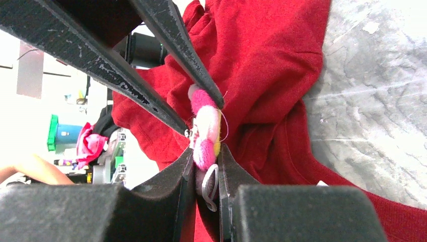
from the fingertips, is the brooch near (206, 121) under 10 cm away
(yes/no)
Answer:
yes
